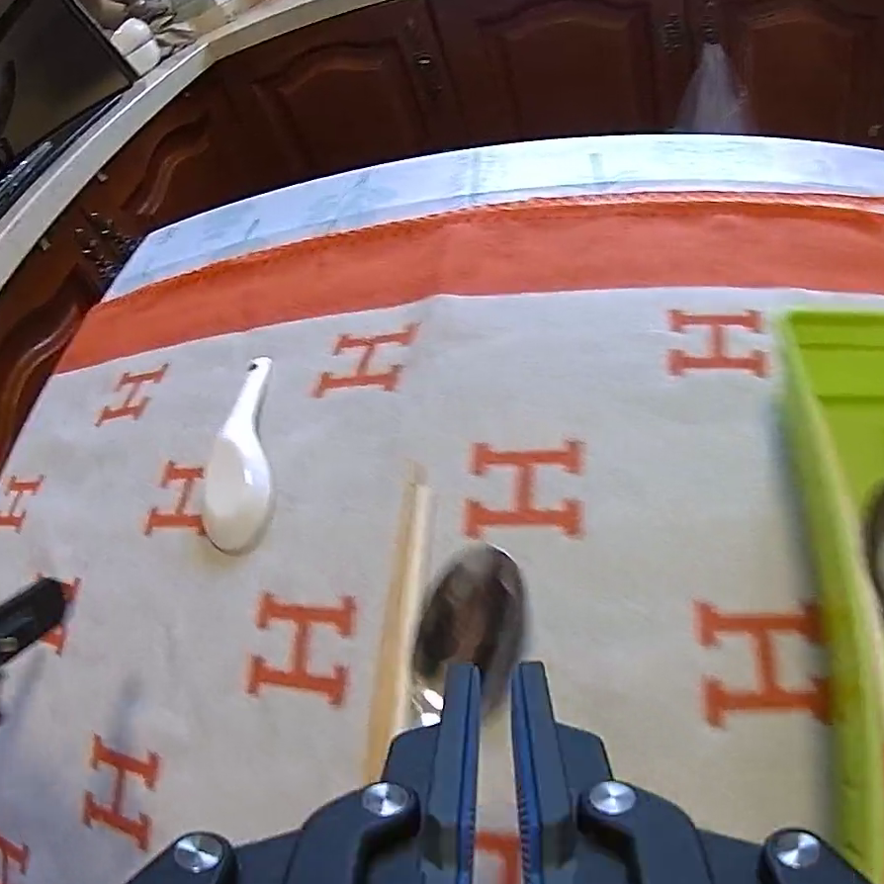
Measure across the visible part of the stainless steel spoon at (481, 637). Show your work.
Real span ~ 3.6 cm
Opposite edges: (418, 628), (521, 644)
Span in the image = sqrt((521 - 418)**2 + (644 - 628)**2) = 104 px
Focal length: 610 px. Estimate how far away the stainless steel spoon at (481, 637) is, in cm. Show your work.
Distance = focal length * real span / span in the image = 610 * 3.6 / 104 = 21.1 cm
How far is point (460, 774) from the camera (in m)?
0.085
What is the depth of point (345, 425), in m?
0.280
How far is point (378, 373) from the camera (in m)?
0.292
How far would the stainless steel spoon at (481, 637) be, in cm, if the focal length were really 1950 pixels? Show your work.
Distance = focal length * real span / span in the image = 1950 * 3.6 / 104 = 67.5 cm
